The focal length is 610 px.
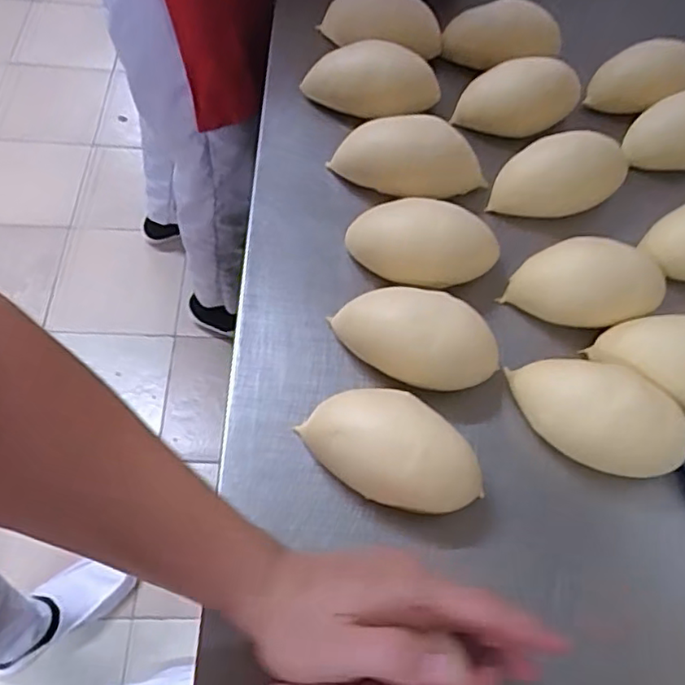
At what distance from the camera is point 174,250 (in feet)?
5.08

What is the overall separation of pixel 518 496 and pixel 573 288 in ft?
0.59

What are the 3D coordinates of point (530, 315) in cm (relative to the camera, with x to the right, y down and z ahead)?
(16.0, -2.3, 51.5)

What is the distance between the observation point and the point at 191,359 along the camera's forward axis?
1.41 metres

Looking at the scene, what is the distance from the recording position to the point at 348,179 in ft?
1.86

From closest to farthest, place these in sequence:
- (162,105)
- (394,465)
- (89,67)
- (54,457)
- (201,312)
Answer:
1. (54,457)
2. (394,465)
3. (162,105)
4. (201,312)
5. (89,67)

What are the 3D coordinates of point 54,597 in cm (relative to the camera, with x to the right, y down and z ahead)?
(-51.4, 45.6, 108.2)

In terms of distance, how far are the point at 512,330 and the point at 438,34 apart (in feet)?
1.16

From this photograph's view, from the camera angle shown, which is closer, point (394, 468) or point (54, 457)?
point (54, 457)

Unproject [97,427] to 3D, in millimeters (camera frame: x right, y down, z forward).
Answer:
(-126, 44, 310)

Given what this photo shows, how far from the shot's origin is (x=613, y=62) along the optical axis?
0.62 meters

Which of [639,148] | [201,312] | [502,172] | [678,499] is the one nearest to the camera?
[678,499]

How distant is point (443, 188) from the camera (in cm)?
56.7

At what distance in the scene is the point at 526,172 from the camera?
0.56 m

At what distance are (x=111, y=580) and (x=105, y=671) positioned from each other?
150mm

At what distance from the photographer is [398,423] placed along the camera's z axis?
16.24 inches

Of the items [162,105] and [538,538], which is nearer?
[538,538]

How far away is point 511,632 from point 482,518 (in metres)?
0.12

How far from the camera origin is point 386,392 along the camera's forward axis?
43.6 centimetres

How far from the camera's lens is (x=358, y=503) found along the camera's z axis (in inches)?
16.95

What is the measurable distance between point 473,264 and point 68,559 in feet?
3.21

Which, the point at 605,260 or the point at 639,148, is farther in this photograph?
the point at 639,148

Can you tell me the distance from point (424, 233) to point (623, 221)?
0.688ft
